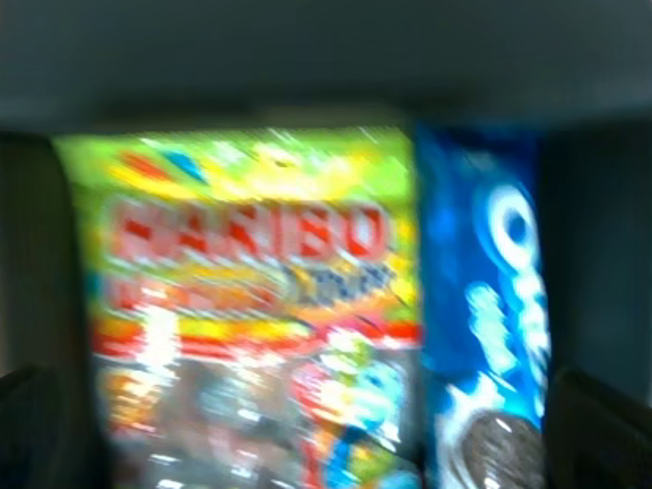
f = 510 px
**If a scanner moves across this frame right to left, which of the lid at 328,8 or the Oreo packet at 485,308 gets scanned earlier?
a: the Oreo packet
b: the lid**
a

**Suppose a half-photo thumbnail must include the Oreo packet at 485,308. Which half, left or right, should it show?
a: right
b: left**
a

